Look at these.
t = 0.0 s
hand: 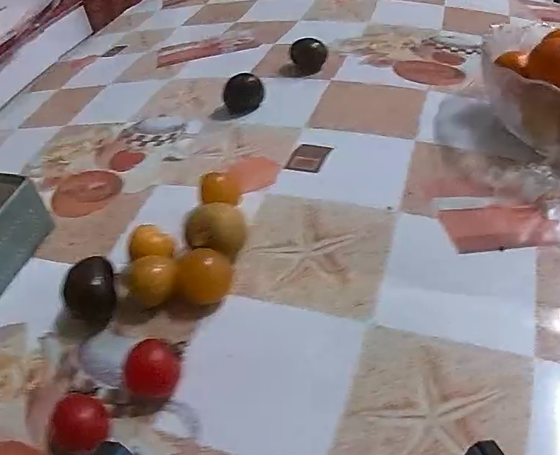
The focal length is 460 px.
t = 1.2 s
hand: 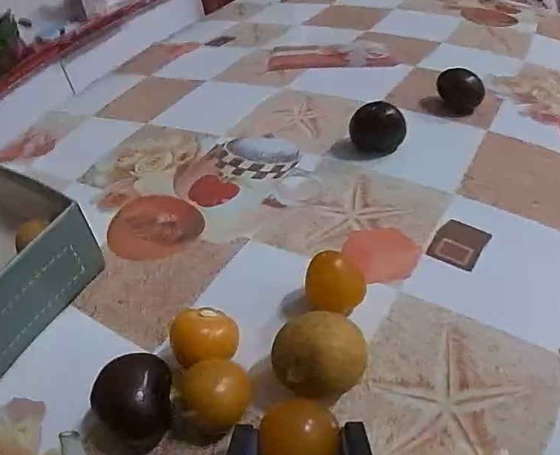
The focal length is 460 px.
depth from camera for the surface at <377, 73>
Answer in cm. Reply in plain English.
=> Roughly 29.5 cm from the viewpoint.
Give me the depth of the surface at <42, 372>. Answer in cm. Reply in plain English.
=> 15.7 cm or so.
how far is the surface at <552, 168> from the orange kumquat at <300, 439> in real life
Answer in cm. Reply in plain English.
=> Roughly 18.2 cm.
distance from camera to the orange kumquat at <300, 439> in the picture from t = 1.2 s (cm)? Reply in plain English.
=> Maybe 10.6 cm.
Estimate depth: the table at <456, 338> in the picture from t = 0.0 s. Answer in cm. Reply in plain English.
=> The table at <456, 338> in the picture from t = 0.0 s sits about 16.0 cm away.
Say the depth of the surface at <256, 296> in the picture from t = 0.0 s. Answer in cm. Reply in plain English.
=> About 18.8 cm.
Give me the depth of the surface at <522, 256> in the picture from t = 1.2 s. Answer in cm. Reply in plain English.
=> Roughly 16.1 cm from the viewpoint.
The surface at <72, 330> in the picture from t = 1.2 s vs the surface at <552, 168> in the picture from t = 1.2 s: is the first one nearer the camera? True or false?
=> True
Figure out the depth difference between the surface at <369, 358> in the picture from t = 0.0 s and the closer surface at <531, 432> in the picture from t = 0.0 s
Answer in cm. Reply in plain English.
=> Estimated 3.1 cm.
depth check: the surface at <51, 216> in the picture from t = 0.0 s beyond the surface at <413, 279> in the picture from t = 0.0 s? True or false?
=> True
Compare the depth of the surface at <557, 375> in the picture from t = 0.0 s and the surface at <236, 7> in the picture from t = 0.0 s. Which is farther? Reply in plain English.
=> The surface at <236, 7> in the picture from t = 0.0 s sits farther back.
